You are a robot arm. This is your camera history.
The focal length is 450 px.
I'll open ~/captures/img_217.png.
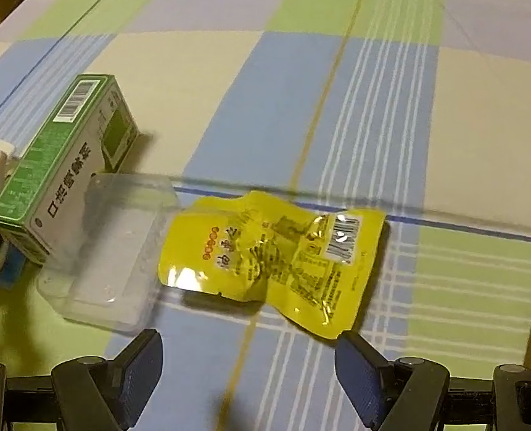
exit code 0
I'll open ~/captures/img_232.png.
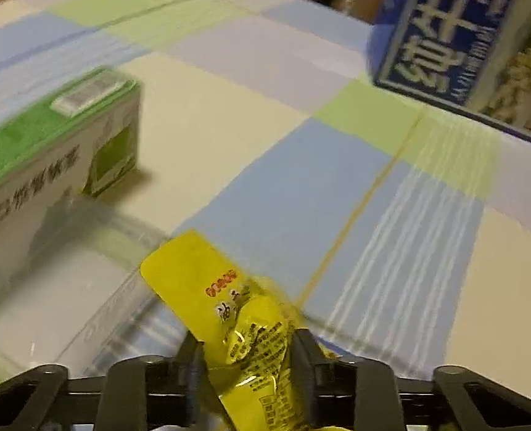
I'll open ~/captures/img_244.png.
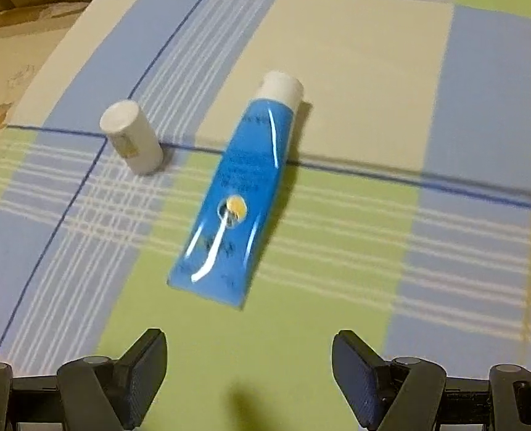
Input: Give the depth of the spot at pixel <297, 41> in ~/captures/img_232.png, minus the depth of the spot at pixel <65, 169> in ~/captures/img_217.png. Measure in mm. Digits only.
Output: 209
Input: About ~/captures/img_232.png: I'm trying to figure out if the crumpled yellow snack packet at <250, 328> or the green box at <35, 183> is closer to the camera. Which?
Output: crumpled yellow snack packet
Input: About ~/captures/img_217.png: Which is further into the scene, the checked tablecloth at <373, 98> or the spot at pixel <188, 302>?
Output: checked tablecloth at <373, 98>
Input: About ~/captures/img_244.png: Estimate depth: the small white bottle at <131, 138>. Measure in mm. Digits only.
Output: 270
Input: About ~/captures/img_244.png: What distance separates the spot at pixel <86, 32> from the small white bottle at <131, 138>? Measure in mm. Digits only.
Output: 210
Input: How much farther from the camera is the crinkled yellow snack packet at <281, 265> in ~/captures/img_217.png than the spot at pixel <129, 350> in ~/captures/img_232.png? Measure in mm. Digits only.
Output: 53
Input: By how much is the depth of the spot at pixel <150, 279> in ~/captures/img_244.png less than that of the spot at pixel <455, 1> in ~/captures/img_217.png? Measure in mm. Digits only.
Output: 119
